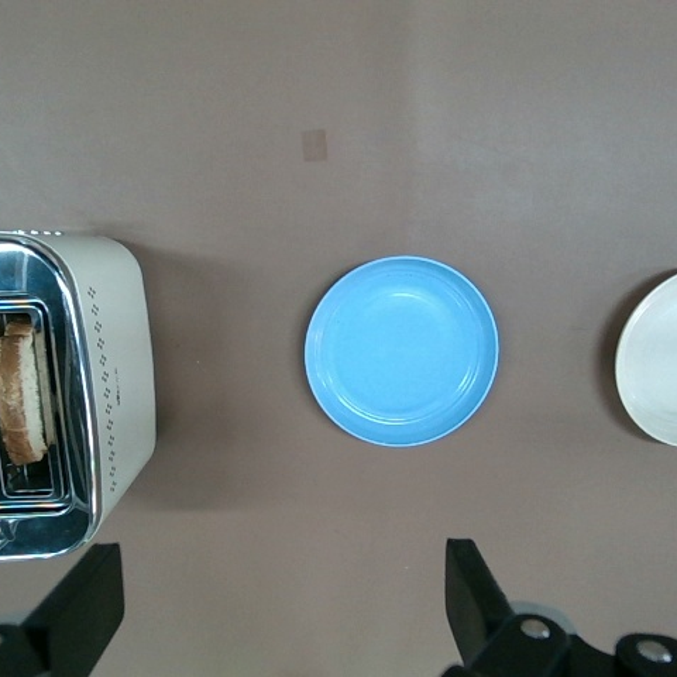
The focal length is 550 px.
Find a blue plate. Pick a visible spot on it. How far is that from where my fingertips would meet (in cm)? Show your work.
Where the fingertips would meet: pixel (287, 551), depth ≈ 16.4 cm
Blue plate: pixel (404, 339), depth ≈ 57.0 cm
Ahead = object depth − fingertip depth = 57.0 − 16.4 = 40.6 cm
Right of the fingertips ≈ 9.6 cm
Down from the fingertips ≈ -6.8 cm
Distance = √(ahead² + right² + down²) = √(40.6² + 9.6² + (-6.8)²) = 42.3 cm
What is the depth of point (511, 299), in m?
0.573
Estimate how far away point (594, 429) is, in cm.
60.2
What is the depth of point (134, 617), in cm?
62.8
